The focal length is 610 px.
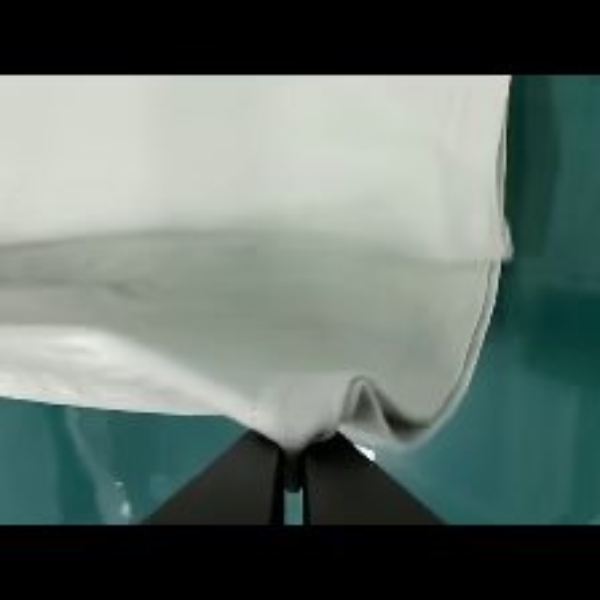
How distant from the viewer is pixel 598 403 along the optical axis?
234 millimetres

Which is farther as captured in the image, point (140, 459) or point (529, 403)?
point (140, 459)

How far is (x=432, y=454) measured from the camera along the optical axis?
0.269 metres

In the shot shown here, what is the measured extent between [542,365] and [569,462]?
0.040 meters

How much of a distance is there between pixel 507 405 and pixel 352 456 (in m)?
0.144

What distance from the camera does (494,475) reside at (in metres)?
0.259

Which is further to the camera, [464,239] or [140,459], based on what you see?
[140,459]

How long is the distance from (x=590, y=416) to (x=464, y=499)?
0.063m

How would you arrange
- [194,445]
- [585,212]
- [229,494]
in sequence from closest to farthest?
[229,494], [585,212], [194,445]

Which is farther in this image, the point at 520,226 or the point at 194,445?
the point at 194,445

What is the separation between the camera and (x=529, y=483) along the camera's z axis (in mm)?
252

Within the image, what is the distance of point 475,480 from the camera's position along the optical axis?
10.36 inches

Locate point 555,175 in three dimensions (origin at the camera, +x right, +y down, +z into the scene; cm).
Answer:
(10.9, -5.8, 22.8)

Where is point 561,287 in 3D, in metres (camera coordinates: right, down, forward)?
(0.114, -0.017, 0.233)

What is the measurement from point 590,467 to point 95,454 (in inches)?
10.49

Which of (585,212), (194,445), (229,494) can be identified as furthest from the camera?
(194,445)

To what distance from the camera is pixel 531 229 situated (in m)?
0.235

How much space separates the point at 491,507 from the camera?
0.859 feet

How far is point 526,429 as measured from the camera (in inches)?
9.80

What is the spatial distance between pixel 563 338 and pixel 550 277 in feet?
0.080

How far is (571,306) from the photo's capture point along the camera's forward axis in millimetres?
233

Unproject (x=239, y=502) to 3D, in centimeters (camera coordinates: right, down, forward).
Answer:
(-0.4, 3.1, 11.1)
